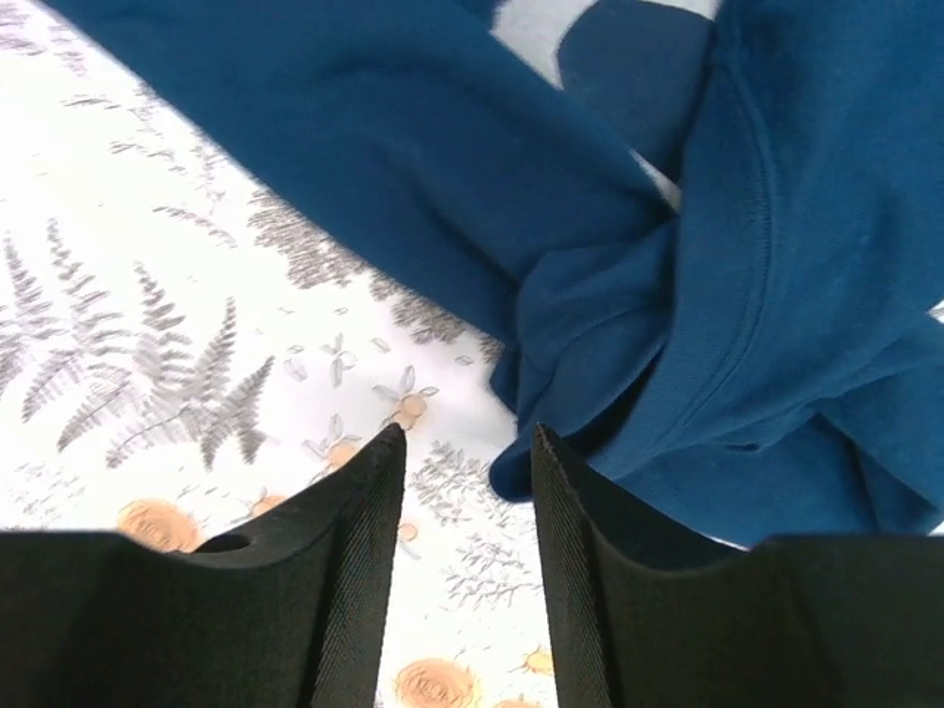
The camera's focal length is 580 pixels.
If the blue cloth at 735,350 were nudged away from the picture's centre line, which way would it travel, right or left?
right

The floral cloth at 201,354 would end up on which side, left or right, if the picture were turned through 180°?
right

